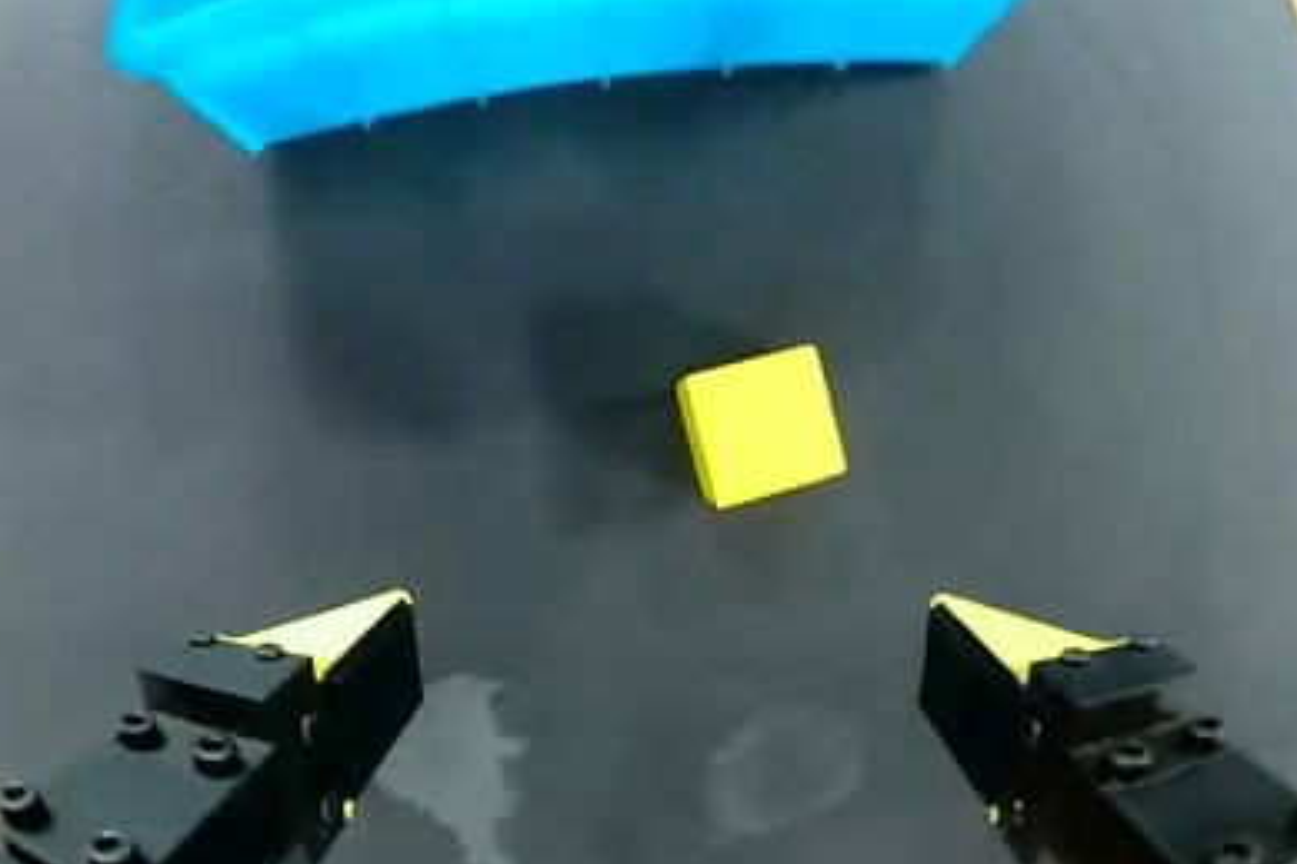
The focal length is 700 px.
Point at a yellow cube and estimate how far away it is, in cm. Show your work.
Pixel: (758, 418)
Opposite edges: (693, 445), (831, 408)
Size in pixels = √((831 - 693)² + (445 - 408)²) = 143 px
Physical size ≈ 3.2 cm
Distance = focal length × physical size / size in pixels = 700 × 3.2 / 143 = 15.7 cm
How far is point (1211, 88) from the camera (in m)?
0.213
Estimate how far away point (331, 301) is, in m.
0.179
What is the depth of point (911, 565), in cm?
18.1
